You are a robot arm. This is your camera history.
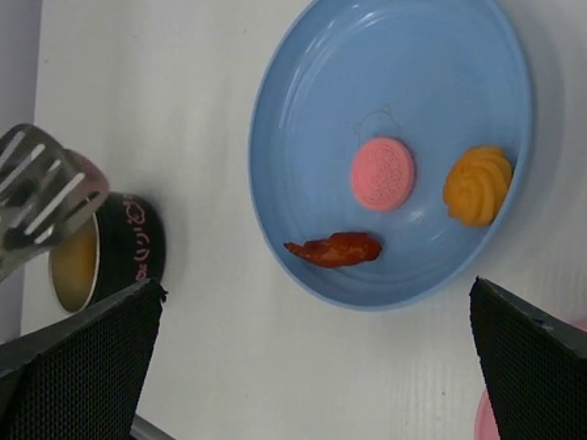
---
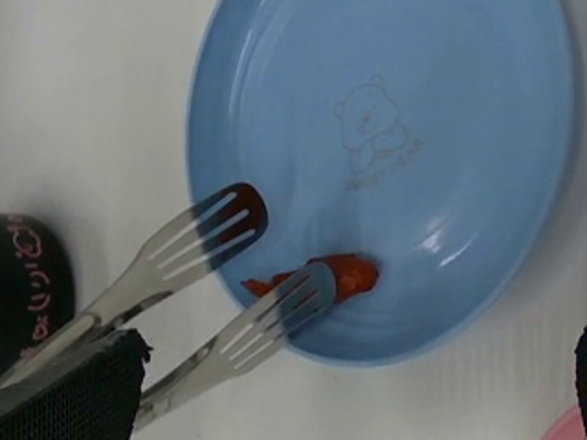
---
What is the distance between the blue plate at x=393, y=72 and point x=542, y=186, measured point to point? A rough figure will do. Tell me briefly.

9 centimetres or so.

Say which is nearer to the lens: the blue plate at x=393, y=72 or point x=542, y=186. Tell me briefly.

I'd say point x=542, y=186.

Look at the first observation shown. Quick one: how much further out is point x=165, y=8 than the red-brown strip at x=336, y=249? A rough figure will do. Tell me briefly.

Looks like 20 centimetres.

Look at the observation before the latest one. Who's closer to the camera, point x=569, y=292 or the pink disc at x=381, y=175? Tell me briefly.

I'd say point x=569, y=292.

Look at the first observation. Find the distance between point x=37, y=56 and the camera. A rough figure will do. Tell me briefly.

Close to 83 centimetres.

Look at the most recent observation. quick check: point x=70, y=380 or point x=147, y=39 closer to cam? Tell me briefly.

Pretty sure it's point x=70, y=380.

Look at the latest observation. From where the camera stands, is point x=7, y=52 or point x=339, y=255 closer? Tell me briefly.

Closer: point x=339, y=255

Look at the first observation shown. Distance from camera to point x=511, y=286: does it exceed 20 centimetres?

Yes

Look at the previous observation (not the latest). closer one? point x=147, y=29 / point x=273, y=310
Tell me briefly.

I'd say point x=273, y=310.

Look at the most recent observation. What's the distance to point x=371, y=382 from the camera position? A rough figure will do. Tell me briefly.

The camera is 31 centimetres from point x=371, y=382.

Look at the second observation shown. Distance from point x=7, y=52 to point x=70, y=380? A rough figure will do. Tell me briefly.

It's about 49 centimetres.

